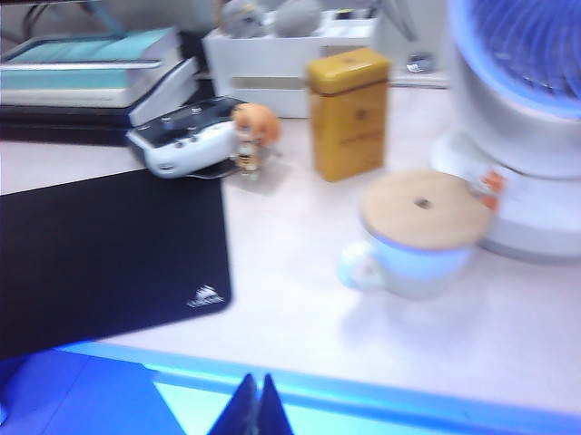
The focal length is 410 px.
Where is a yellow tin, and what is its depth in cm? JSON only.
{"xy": [349, 111], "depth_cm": 45.7}
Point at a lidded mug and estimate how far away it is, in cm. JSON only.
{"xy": [418, 235], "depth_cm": 31.3}
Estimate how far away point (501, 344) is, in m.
0.326
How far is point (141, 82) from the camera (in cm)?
63.4
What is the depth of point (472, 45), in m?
0.307
